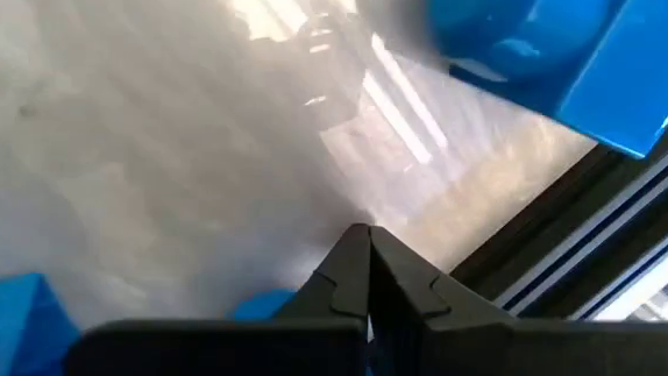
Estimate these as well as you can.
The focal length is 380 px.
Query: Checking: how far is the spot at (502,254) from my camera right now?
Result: 0.134 m
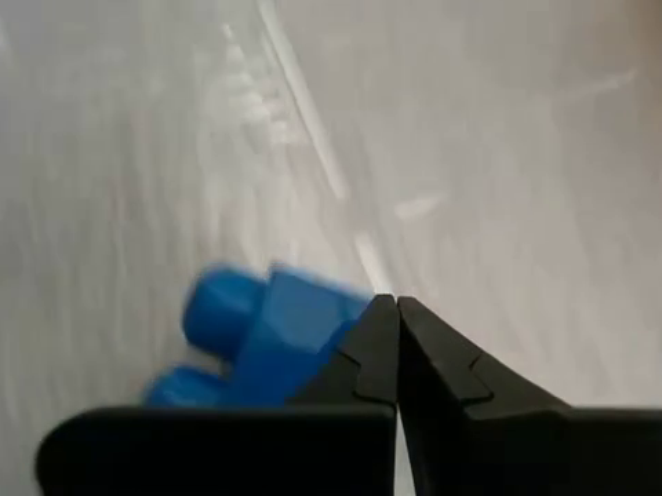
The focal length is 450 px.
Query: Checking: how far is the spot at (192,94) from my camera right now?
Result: 0.180 m
